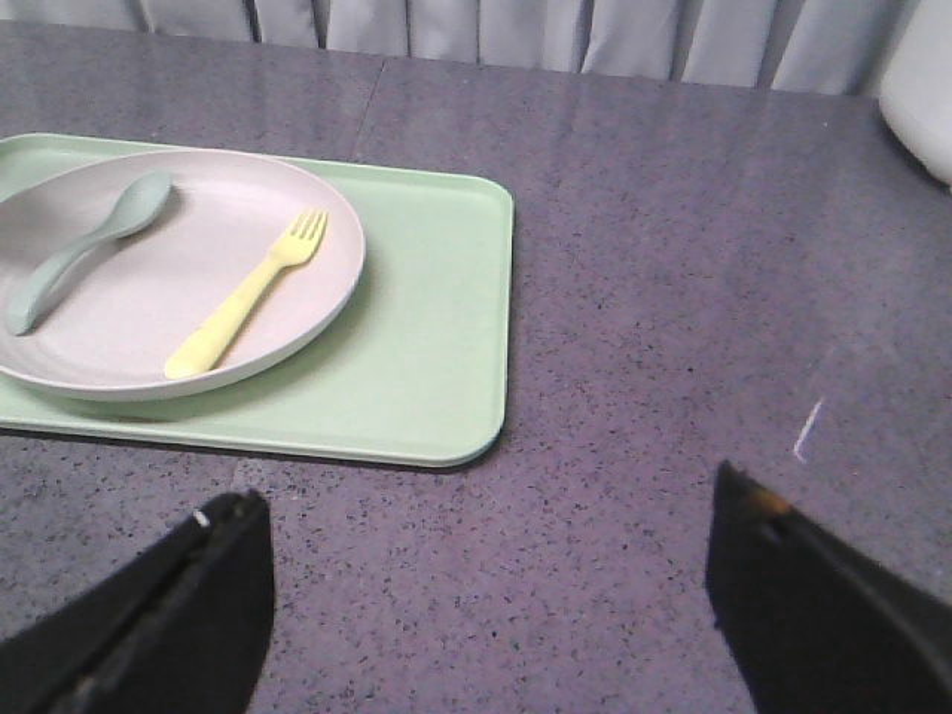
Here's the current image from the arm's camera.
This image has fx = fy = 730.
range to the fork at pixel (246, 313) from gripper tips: 334 millimeters
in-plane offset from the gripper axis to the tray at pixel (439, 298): left: 25 millimeters; down: 63 millimeters
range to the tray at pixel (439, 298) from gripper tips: 337 millimeters
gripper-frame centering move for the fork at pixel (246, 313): left: 134 millimeters; down: 62 millimeters
